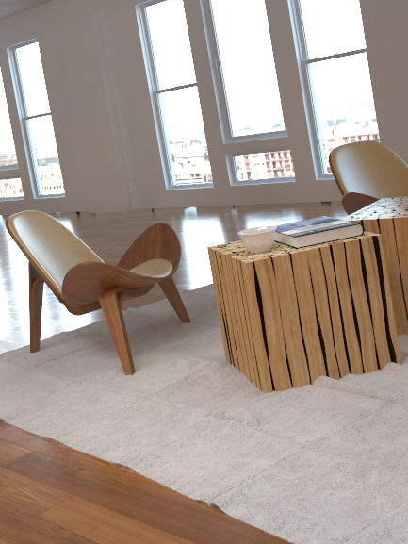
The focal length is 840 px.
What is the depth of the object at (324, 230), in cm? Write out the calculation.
Edge pixels: (275, 240), (359, 223)
True size ≈ 34.8 cm
Size in the image = √((359 - 275)² + (240 - 223)²) = 86 px
Distance = focal length × true size / size in the image = 840 × 34.8 / 86 = 339.9 cm
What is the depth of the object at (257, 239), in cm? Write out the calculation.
Edge pixels: (239, 233), (275, 233)
True size ≈ 14.2 cm
Size in the image = 275 - 239 = 36 px
Distance = focal length × true size / size in the image = 840 × 14.2 / 36 = 331.3 cm
